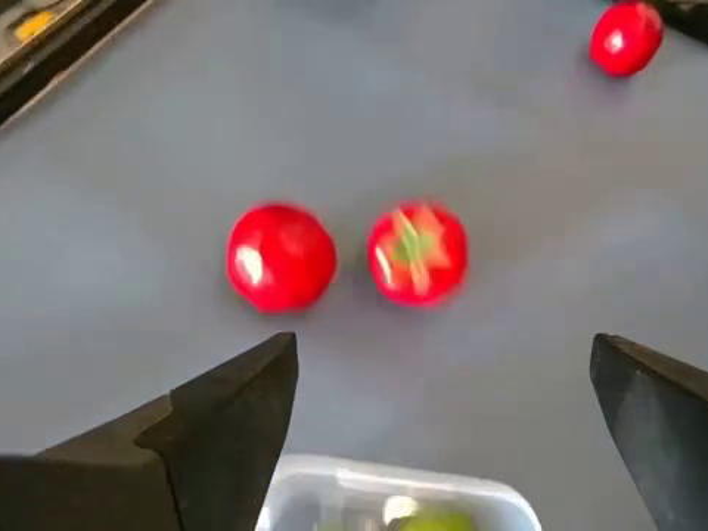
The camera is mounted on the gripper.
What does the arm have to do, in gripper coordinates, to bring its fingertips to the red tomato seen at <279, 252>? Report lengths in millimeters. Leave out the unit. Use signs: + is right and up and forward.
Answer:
[-85, -32, 174]
